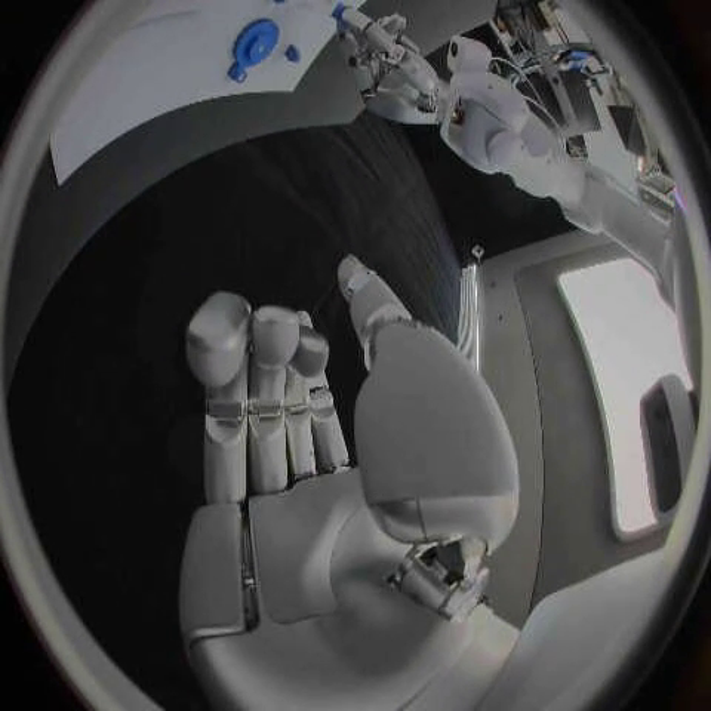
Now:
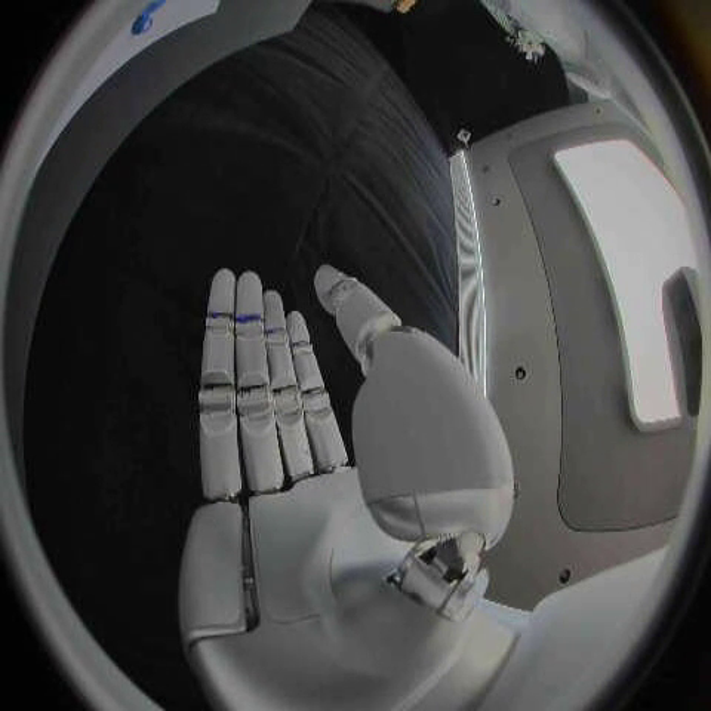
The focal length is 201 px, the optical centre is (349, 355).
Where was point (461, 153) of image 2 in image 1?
[473, 267]
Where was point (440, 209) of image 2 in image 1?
[446, 317]
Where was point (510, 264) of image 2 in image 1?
[504, 379]
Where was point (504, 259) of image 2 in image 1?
[499, 374]
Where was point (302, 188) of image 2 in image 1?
[327, 265]
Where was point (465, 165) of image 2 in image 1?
[475, 279]
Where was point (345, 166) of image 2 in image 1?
[368, 257]
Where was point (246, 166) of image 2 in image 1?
[284, 227]
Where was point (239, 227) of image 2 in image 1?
[264, 278]
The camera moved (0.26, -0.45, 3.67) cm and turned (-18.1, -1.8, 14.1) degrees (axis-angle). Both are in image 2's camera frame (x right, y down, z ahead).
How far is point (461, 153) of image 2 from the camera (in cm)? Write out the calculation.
Match in image 1: (473, 267)
Lens distortion: too large to triangulate
Depth ≈ 178.0 cm
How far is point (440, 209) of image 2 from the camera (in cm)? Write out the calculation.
Match in image 1: (446, 317)
Lens distortion: too large to triangulate
Depth ≈ 133.1 cm
